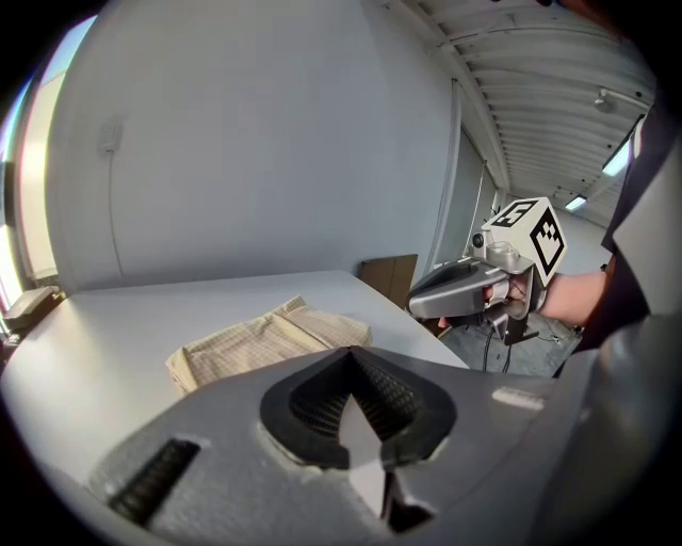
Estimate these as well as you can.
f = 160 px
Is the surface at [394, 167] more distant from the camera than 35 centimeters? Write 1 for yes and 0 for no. 1
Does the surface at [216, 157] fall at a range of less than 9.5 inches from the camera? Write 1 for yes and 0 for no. 0
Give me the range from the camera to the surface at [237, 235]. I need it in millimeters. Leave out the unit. 512
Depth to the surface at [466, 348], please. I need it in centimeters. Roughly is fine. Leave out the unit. 158
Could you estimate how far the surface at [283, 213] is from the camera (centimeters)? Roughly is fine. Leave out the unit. 59
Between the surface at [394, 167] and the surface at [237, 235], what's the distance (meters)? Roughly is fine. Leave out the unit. 0.87
